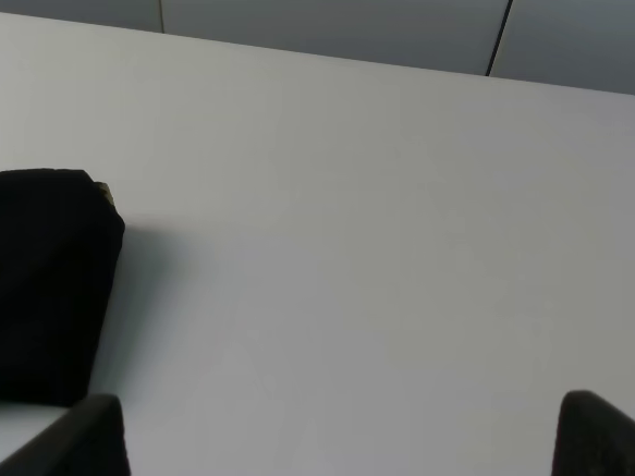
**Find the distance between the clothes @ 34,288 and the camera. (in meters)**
Maybe 0.372 meters.

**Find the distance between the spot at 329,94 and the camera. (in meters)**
Maybe 0.613 meters.

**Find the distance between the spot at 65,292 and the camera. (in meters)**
Maybe 0.385 meters.

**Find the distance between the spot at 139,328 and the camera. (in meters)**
Maybe 0.427 meters.

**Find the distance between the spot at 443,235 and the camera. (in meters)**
Maybe 0.510 meters.

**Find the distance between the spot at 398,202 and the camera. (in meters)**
Maybe 0.529 meters.

